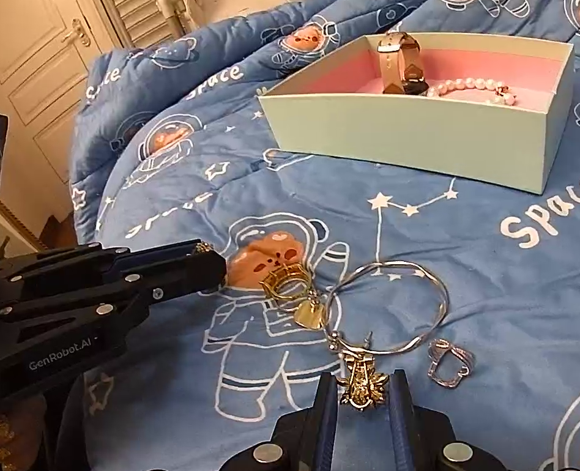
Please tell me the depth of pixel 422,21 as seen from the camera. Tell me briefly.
The depth of pixel 422,21 is 35.4 cm.
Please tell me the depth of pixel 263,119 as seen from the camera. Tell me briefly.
The depth of pixel 263,119 is 34.6 cm.
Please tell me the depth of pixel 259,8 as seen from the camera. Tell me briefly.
The depth of pixel 259,8 is 114.1 cm.
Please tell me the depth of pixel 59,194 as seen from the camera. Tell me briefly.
The depth of pixel 59,194 is 217.3 cm.
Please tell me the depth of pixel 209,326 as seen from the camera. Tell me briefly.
The depth of pixel 209,326 is 17.7 cm.
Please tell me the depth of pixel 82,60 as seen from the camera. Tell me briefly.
The depth of pixel 82,60 is 174.7 cm.
